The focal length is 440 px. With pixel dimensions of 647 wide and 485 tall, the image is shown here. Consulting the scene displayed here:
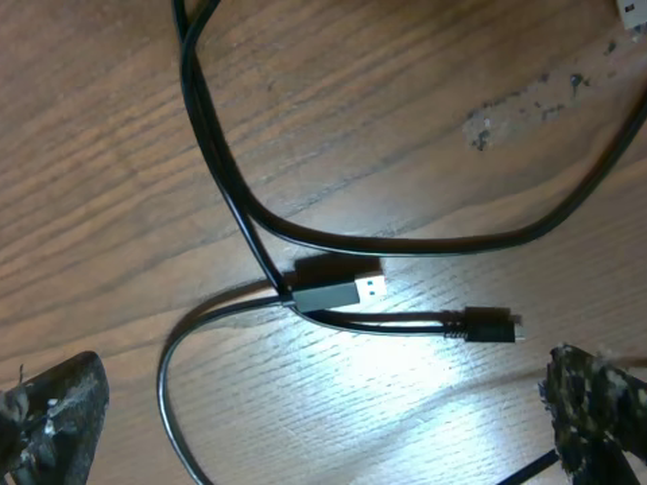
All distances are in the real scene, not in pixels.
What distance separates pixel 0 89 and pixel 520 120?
0.677ft

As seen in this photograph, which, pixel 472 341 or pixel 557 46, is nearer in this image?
pixel 557 46

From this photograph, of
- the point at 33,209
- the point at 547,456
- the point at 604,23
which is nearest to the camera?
the point at 604,23

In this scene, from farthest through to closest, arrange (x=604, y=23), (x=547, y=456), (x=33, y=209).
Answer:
(x=547, y=456) → (x=33, y=209) → (x=604, y=23)

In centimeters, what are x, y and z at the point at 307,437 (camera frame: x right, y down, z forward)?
(-0.8, 10.3, 23.2)

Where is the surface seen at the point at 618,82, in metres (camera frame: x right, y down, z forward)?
(0.110, -0.060, 0.164)

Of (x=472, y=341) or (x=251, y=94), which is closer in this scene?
(x=251, y=94)

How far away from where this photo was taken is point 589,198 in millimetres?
179

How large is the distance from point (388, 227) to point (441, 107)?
0.172ft

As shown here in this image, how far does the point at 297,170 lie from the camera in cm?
18.0

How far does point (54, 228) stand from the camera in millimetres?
193

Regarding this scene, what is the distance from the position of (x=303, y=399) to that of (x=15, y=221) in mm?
159

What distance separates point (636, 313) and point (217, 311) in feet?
0.624

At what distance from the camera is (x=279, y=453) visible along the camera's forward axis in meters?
0.237

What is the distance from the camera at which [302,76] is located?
16.7 cm

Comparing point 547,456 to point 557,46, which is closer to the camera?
point 557,46

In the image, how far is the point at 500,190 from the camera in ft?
0.589

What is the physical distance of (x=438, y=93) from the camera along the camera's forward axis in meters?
0.167

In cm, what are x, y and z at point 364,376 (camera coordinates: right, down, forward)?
(2.0, 6.6, 21.6)

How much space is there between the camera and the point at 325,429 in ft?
0.752

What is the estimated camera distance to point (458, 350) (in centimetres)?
20.9

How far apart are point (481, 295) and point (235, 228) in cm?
11.4

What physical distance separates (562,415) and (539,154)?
0.116 metres
